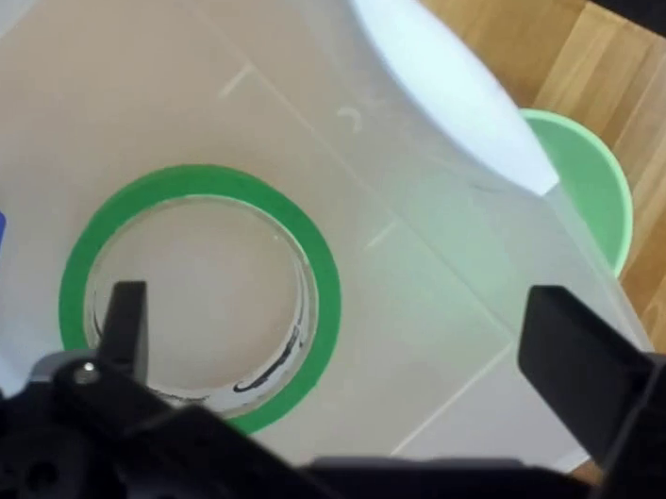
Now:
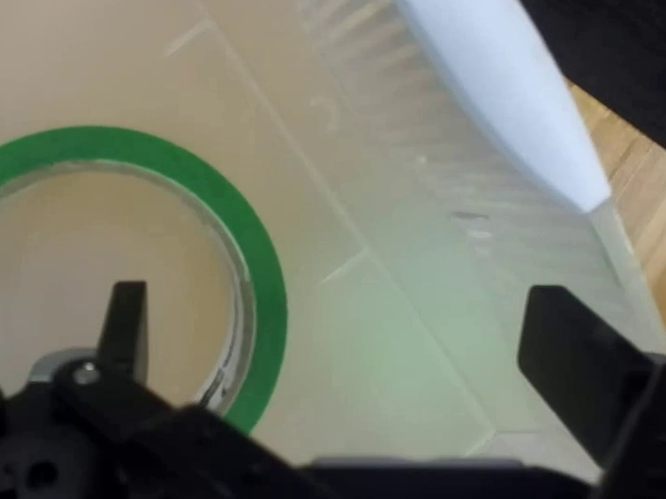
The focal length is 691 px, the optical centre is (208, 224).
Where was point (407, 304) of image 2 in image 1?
[435, 255]
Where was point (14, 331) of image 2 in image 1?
hidden
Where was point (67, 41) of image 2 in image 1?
[146, 100]
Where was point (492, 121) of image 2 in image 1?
[467, 144]
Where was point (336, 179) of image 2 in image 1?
[366, 170]
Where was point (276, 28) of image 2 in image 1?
[304, 62]
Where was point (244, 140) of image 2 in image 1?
[291, 151]
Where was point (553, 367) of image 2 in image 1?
on the gripper
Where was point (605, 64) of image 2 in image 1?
out of view
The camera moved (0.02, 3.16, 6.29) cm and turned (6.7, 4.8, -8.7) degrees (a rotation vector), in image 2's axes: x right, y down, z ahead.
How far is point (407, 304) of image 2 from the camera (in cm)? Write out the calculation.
In image 1: (435, 255)
Lens distortion: small
Corrected for the turn = (435, 255) rotated by (-6.7, -4.8, 8.7) degrees = (362, 364)
Shift in y = 364 - 304 = 60 px
Pixels from centre = 364 - 224 = 140 px
Depth = (focal length * move down - pixels from centre * move ahead) / shift = (691 * 3.16 - 140 * 6.29) / 60 = (2183.56 - 880.6) / 60 = 1302.96 / 60 = 21.7 cm
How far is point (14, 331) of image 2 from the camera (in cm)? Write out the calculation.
In image 1: hidden, so can't triangulate
Depth: about 20.5 cm
